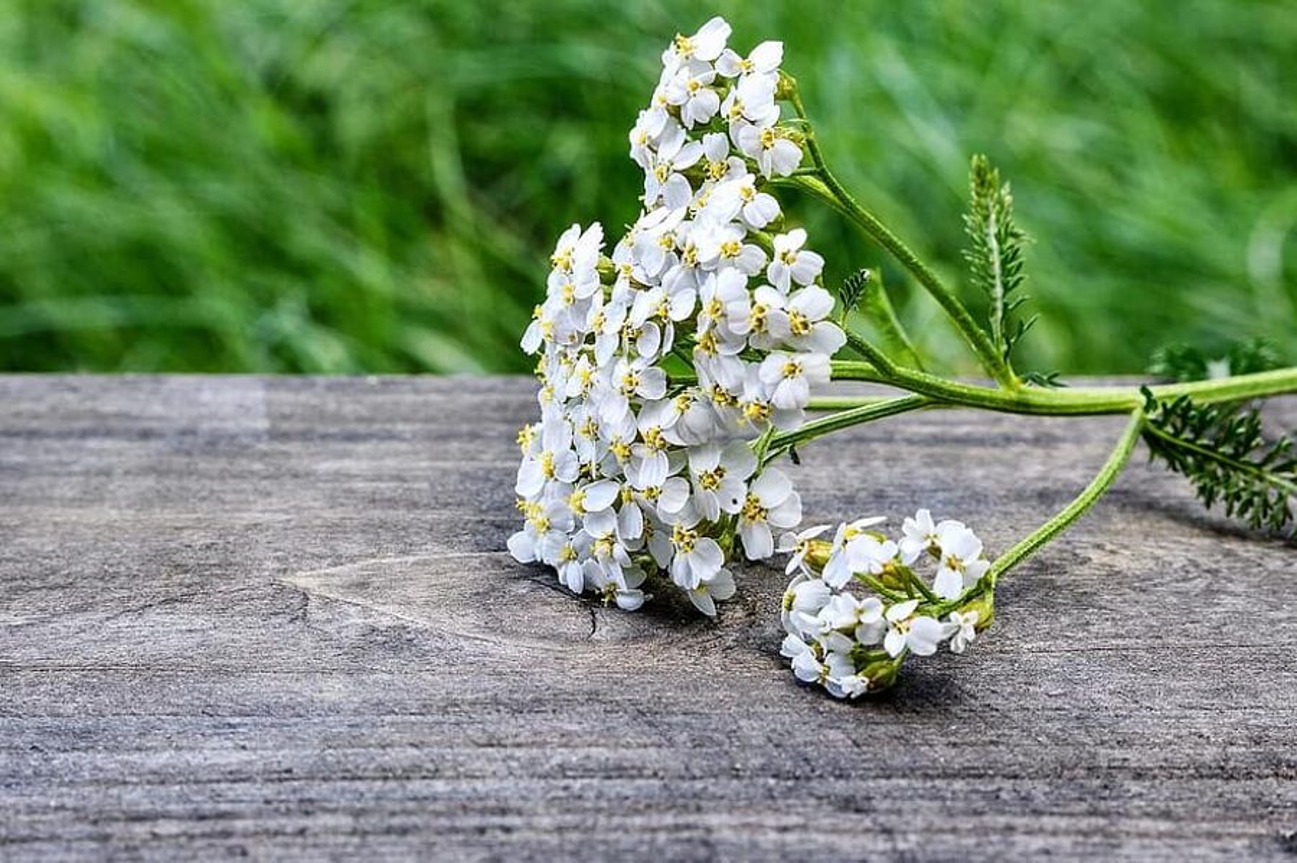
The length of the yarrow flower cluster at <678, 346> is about 5.0 cm.
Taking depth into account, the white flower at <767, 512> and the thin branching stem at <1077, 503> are 2.9 cm apart.
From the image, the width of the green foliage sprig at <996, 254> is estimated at 0.5 cm.
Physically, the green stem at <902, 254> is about 3.2 cm in length.
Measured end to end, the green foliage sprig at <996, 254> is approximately 2.0 cm.
